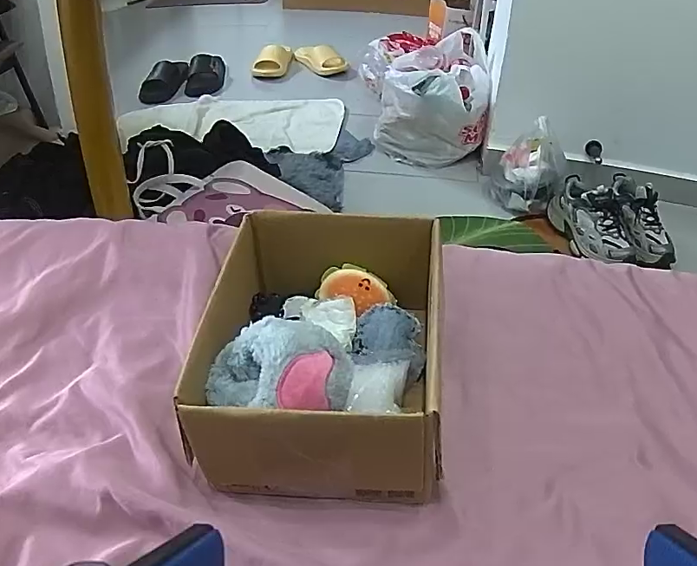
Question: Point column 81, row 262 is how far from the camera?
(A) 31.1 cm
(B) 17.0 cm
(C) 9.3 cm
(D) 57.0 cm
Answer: (D)

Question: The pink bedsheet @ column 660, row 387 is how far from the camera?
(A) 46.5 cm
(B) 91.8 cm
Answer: (A)

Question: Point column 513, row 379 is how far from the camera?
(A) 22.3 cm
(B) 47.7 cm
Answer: (B)

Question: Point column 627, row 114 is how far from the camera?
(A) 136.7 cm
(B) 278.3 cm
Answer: (A)

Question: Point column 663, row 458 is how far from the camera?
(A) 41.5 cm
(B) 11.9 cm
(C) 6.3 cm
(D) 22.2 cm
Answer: (A)

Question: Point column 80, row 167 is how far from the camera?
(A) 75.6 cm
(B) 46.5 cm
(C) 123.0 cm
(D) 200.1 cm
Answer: (C)

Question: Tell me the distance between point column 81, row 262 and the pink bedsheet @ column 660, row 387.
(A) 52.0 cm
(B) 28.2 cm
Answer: (A)

